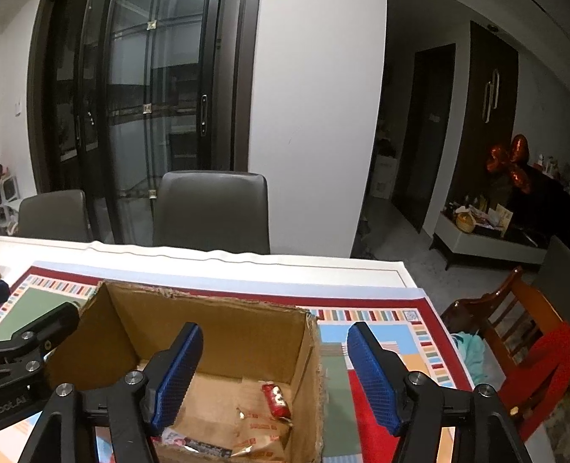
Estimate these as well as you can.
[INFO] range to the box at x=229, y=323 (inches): 9.8
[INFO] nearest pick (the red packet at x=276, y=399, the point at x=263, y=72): red packet at x=276, y=399
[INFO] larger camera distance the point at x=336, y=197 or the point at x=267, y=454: point at x=336, y=197
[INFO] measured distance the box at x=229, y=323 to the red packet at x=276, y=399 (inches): 4.4
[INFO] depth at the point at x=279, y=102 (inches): 43.2
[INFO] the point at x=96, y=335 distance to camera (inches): 8.4
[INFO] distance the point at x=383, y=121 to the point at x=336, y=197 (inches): 104.1
